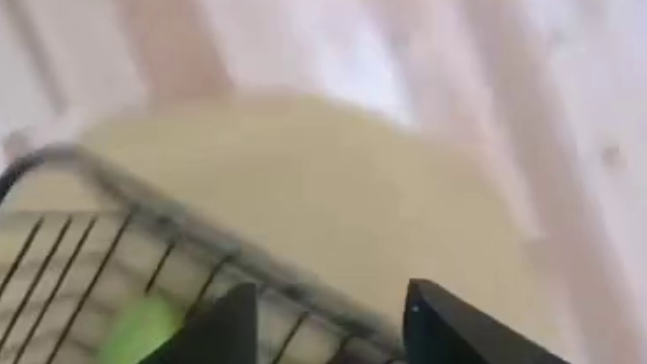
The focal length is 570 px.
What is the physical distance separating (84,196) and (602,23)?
320 millimetres

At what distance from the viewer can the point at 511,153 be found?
1.137 feet

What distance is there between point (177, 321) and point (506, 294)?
0.641 ft

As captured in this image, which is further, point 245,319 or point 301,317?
point 301,317

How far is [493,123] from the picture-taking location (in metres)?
0.34

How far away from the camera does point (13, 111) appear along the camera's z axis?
0.30 meters

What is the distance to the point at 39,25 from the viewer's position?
307 mm

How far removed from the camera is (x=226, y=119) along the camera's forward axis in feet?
1.05

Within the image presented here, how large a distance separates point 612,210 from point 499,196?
0.238 feet

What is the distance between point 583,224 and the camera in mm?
354

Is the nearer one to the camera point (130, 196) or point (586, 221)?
point (130, 196)

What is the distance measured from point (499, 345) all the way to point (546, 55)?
12.05 inches

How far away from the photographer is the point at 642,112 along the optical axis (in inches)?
14.07

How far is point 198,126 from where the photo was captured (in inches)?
12.55

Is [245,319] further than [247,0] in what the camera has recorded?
No

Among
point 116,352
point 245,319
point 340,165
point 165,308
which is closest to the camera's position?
point 245,319

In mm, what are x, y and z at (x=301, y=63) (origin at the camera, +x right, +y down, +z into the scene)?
(-13, -67, 328)

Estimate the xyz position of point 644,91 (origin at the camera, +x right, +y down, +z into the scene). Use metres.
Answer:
(0.192, -0.054, 0.357)

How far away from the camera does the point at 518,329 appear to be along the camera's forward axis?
34.9 centimetres

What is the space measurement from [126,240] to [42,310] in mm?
63

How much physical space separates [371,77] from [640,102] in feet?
0.54

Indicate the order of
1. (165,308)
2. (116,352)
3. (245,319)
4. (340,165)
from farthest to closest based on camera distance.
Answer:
(340,165) → (165,308) → (116,352) → (245,319)

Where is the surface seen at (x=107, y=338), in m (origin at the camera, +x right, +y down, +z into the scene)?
(-0.113, 0.081, 0.281)
